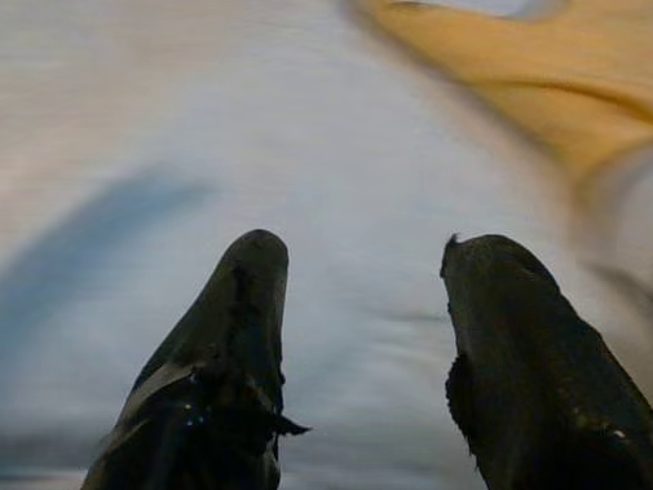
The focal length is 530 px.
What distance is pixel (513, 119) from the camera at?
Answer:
12.9 inches from the camera.
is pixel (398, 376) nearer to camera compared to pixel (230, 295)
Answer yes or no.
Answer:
no
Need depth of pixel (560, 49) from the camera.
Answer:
13.9 inches from the camera.
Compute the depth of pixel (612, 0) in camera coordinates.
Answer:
Somewhere near 17.0 inches.
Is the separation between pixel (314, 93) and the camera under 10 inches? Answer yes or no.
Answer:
no
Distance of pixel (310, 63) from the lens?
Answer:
About 17.5 inches.
